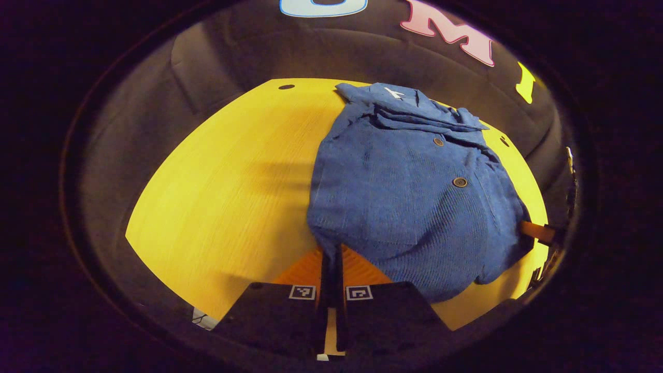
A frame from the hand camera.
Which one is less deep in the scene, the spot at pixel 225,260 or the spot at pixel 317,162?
the spot at pixel 225,260

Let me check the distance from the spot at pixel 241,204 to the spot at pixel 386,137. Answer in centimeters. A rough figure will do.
23 centimeters

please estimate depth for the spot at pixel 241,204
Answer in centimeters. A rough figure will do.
17 centimeters

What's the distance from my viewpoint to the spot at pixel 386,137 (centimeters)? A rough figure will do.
24 centimeters

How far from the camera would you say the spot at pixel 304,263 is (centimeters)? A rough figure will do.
11 centimeters

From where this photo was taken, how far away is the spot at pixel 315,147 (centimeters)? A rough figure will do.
22 centimeters

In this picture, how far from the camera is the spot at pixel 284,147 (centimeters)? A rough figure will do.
22 centimeters

